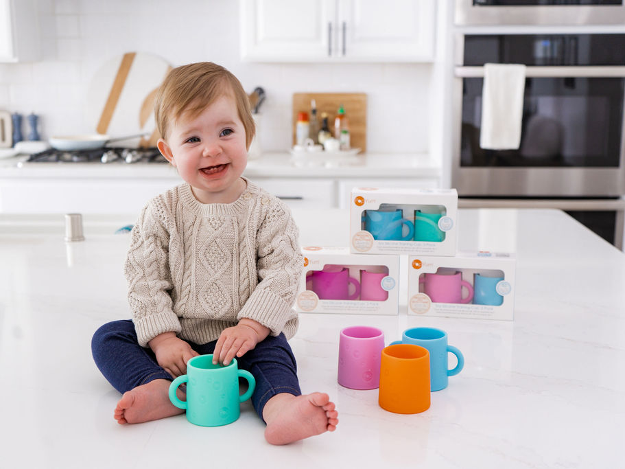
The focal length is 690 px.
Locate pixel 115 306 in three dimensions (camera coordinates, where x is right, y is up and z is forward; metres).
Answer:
(-0.39, -0.14, 1.37)

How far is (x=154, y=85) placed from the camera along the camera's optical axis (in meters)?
3.53

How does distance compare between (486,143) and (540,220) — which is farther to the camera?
(486,143)

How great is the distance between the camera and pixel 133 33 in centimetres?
352

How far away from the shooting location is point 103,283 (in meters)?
1.51

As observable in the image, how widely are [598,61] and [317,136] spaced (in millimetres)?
1349

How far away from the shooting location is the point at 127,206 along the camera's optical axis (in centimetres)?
300

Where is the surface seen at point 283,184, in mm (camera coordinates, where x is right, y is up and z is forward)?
(-124, 215, 2969)

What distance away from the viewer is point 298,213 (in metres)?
2.14

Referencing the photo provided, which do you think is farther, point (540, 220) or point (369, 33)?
point (369, 33)

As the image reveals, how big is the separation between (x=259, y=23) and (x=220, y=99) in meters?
2.15

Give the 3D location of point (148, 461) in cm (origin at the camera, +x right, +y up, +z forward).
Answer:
(-19, -26, 80)

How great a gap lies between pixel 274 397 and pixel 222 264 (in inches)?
10.7

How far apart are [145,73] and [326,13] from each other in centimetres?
104

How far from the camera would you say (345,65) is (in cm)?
352

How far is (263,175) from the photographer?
2967 millimetres

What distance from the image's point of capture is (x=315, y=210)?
220cm

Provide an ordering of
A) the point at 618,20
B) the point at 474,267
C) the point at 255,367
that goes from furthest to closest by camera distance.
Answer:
the point at 618,20 > the point at 474,267 > the point at 255,367

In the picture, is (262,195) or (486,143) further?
(486,143)

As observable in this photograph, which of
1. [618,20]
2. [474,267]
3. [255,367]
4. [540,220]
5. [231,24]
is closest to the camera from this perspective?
[255,367]

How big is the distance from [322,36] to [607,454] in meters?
2.58

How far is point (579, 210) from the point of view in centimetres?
299

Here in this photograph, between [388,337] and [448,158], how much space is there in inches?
72.8
